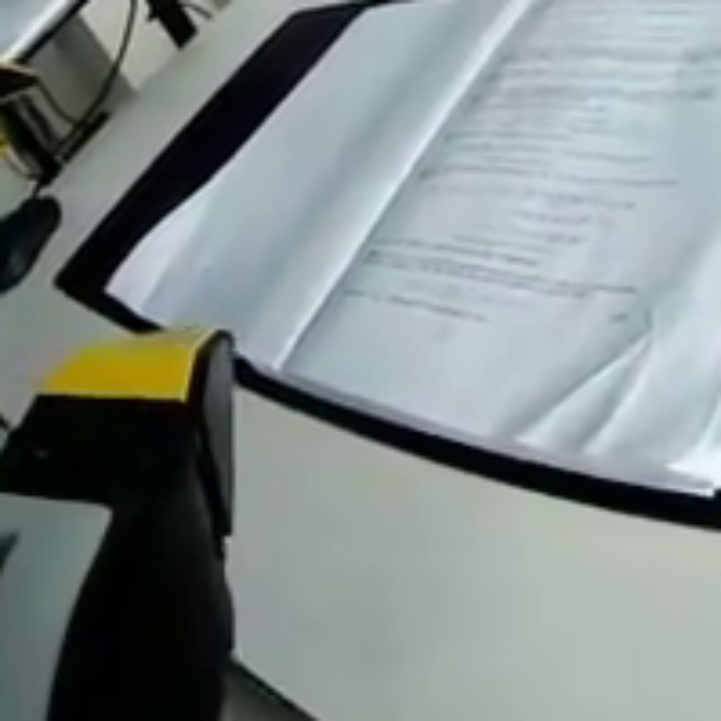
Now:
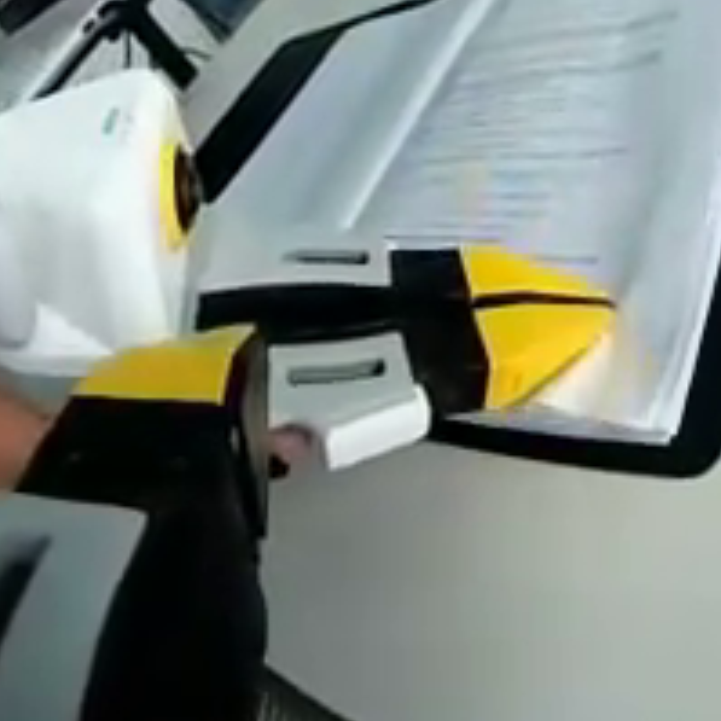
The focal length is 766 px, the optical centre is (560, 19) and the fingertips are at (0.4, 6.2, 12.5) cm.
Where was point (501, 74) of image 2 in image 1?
[538, 85]
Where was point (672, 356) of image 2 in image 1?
[719, 403]
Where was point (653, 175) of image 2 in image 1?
[703, 213]
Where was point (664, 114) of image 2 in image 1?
[717, 151]
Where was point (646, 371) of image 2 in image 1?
[691, 416]
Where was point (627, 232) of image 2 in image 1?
[673, 269]
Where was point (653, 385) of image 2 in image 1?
[698, 432]
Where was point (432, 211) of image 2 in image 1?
[460, 223]
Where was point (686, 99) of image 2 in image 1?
out of view
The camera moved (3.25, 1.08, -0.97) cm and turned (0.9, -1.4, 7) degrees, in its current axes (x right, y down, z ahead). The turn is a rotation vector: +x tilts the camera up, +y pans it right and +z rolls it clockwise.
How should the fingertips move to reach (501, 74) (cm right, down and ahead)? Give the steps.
Match in image 1: (538, 85)
Lens distortion: small
With the camera's turn undone = (538, 85) rotated by (-0.9, 1.4, -7) degrees = (566, 98)
Parallax in x = 566 - 501 = 65 px
Pixels from centre = 566 - 560 = 6 px
Depth = (focal length · move right - pixels from centre · move ahead) / parallax = (766 · 3.25 - 6 · (-0.97)) / 65 = (2489.5 - (-5.82)) / 65 = 2495.32 / 65 = 38.4 cm
Right of the camera = (x - centre x) · depth / focal length = (501 - 560) · 38.4 / 766 = -3.0 cm
Down from the camera = (y - centre y) · depth / focal length = (74 - 19) · 38.4 / 766 = 2.8 cm
Offset = (right, down, depth) - fingertips = (-3.0, 2.8, 38.4) - (0.4, 6.2, 12.5) = (-3.4, -3.4, 25.9) cm
Between the fingers? no
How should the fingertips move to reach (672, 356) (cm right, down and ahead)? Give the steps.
Match in image 1: (719, 403)
Lens distortion: too large to triangulate
Depth by eye ≈ 20.3 cm
Right of the camera ≈ 3.2 cm
Down from the camera ≈ 9.7 cm
Offset = (right, down, depth) - fingertips = (3.2, 9.7, 20.3) - (0.4, 6.2, 12.5) = (2.8, 3.5, 7.8) cm
Between the fingers? no
